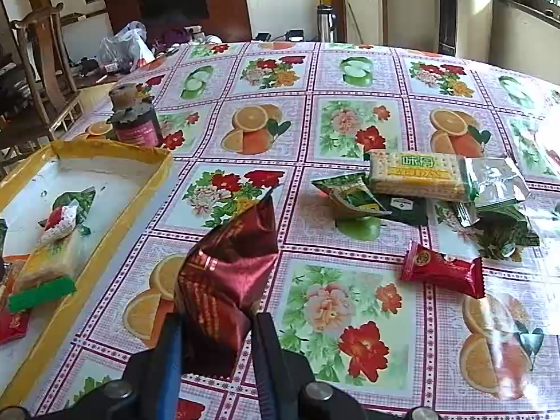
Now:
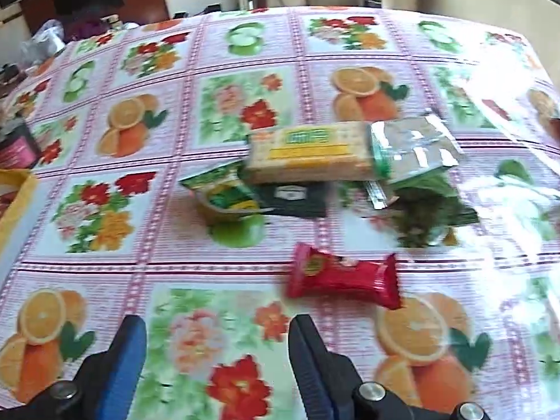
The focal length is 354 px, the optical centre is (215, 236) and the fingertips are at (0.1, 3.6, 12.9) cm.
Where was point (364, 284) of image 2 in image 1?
[460, 276]
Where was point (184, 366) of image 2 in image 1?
[319, 326]
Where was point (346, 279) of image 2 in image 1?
[447, 271]
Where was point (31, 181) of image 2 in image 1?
[169, 161]
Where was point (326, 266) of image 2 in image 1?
[432, 259]
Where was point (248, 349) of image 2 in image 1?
[371, 317]
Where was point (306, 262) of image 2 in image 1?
[416, 256]
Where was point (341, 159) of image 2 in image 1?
[443, 181]
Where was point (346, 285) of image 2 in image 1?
[448, 275]
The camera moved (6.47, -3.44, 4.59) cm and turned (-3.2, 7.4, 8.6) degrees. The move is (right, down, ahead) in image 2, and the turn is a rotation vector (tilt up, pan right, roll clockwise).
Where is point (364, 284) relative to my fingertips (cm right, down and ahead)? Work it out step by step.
Same point in image 1: (460, 276)
Lens distortion: noticeable, but triangulation still works here
Corrected for the turn = (460, 276) rotated by (3.2, -7.4, -8.6) degrees = (399, 223)
Shift in y = 223 − 284 = -61 px
Pixels from centre = 223 − 236 = -13 px
Depth = (focal length × move down − pixels from centre × move ahead) / shift = (354 × (-3.44) − (-13) × 4.59) / (-61) = (-1217.76 − (-59.67)) / (-61) = -1158.09 / (-61) = 19.0 cm
Right of the camera ≈ 8.6 cm
Down from the camera ≈ 2.7 cm
Offset = (right, down, depth) − fingertips = (8.6, 2.7, 19.0) − (0.1, 3.6, 12.9) = (8.5, -0.9, 6.1) cm
Between the fingers? no
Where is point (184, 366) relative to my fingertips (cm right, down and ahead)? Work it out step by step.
Same point in image 1: (319, 326)
Lens distortion: too large to triangulate
Depth by eye ≈ 18.8 cm
Right of the camera ≈ -1.7 cm
Down from the camera ≈ 7.2 cm
Offset = (right, down, depth) − fingertips = (-1.7, 7.2, 18.8) − (0.1, 3.6, 12.9) = (-1.8, 3.6, 5.9) cm
Between the fingers? no
